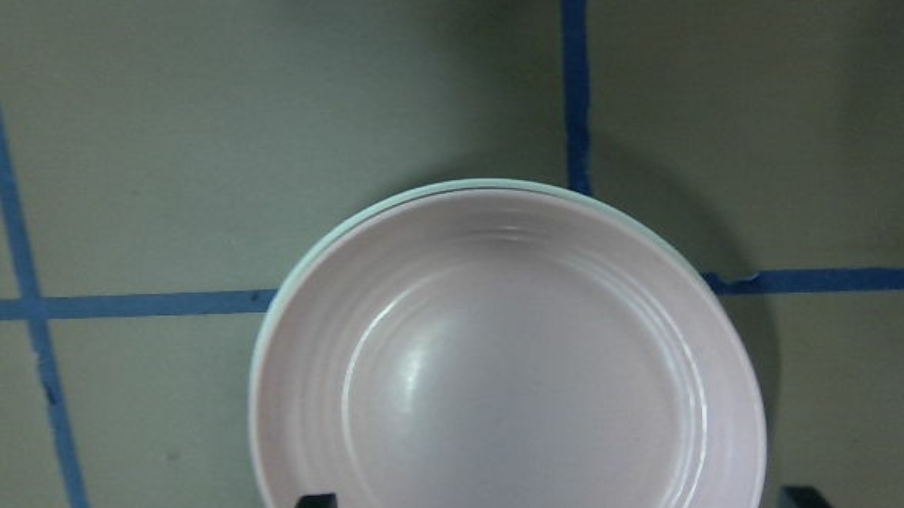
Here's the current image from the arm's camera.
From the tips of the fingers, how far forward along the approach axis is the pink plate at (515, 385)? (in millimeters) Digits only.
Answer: 165
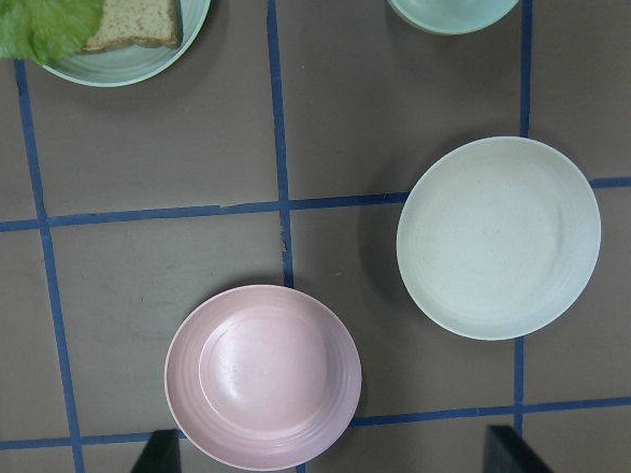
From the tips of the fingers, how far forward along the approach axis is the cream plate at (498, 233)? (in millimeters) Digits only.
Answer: 354
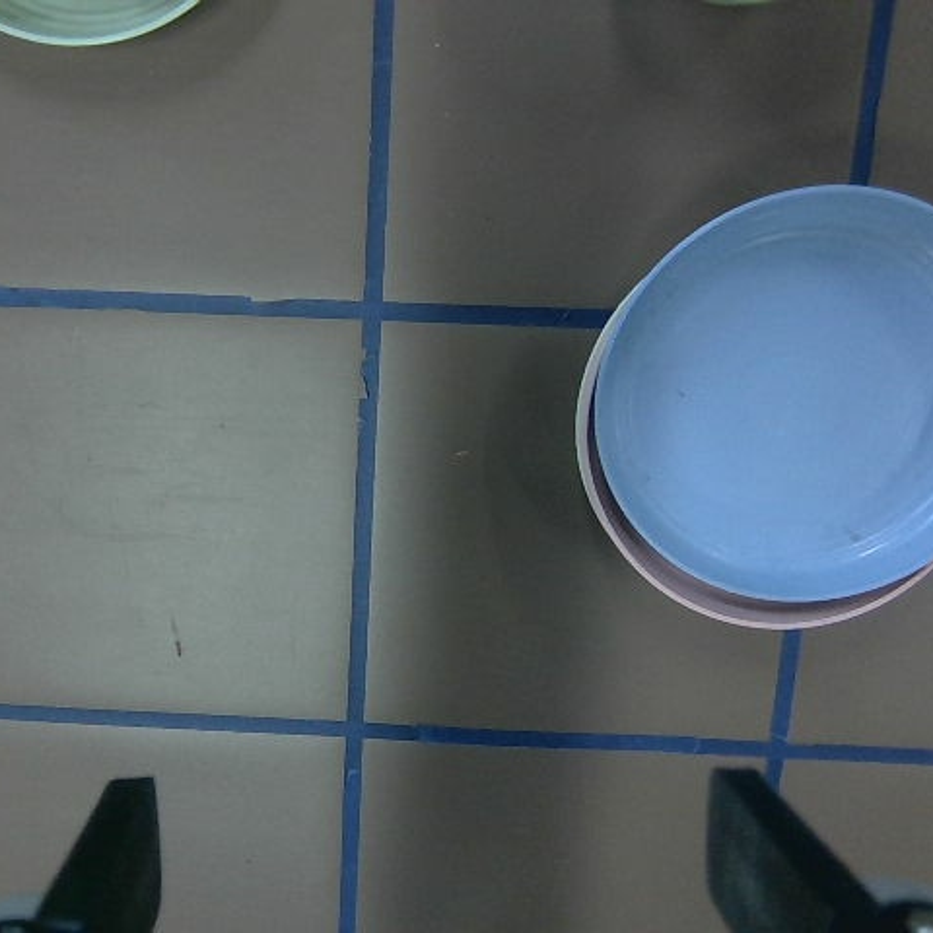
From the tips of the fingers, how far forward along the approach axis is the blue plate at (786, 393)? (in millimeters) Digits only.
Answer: 318
